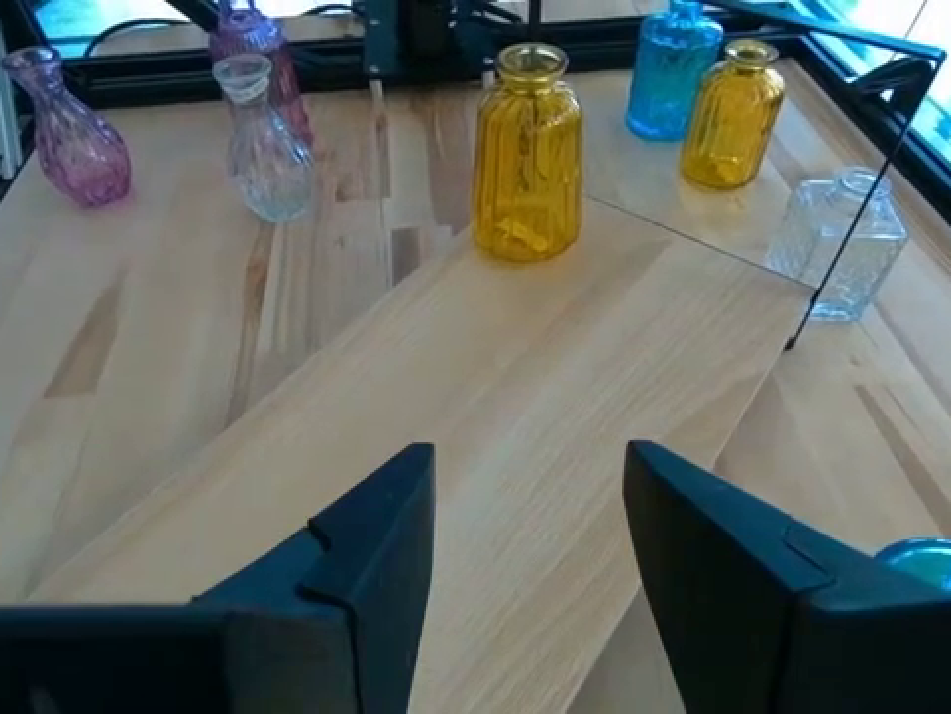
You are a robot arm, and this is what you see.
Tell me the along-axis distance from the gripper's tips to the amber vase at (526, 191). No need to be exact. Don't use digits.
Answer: two hundred sixty-seven millimetres
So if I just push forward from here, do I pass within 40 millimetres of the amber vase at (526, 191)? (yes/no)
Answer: yes
